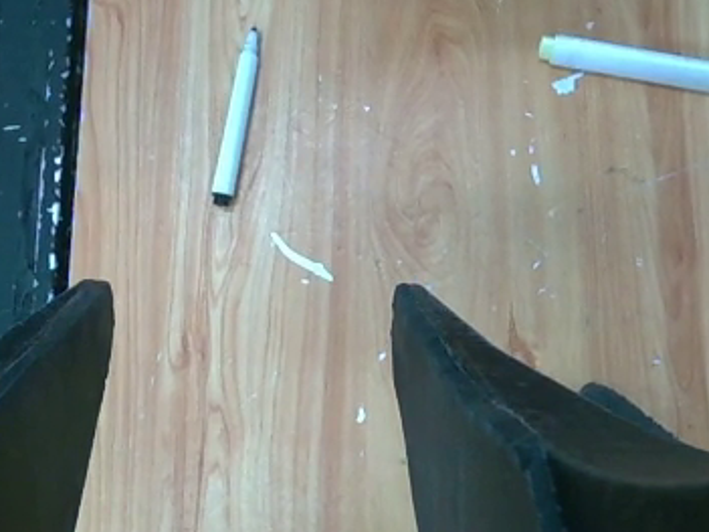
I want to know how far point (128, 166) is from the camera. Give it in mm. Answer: Approx. 362 millimetres.
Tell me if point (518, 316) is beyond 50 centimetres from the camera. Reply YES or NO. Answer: NO.
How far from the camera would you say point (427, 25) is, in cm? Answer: Approx. 35.2 centimetres.
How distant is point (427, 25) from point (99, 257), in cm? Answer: Approx. 18.4 centimetres.
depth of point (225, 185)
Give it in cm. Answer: Approx. 34.7 centimetres.
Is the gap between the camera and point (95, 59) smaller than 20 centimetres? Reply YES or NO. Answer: NO.
